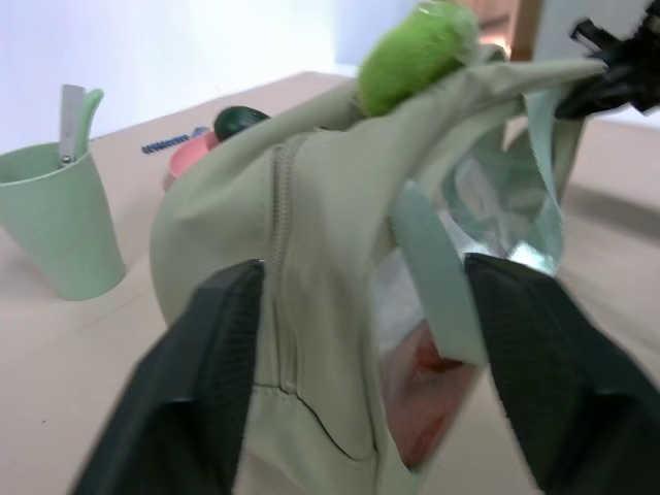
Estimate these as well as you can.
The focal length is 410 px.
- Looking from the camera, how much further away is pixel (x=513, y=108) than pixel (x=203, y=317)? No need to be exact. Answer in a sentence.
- That's about 126 mm.
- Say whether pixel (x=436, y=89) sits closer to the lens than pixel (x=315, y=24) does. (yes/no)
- yes
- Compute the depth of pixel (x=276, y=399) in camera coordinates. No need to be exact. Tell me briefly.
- About 138 mm from the camera.
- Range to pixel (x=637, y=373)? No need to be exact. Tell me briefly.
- Close to 62 mm.
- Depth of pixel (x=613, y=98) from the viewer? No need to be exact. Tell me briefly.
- 228 mm from the camera.
